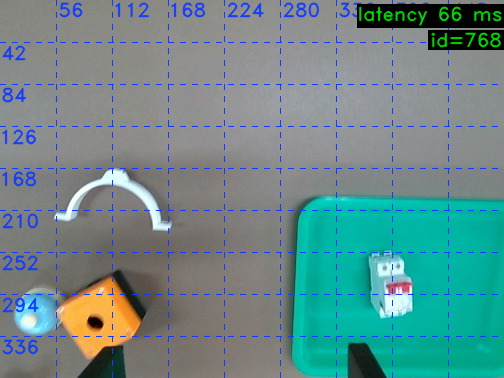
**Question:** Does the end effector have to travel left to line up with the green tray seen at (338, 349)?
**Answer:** No

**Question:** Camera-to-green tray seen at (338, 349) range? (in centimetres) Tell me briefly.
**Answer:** Estimated at 56 centimetres.

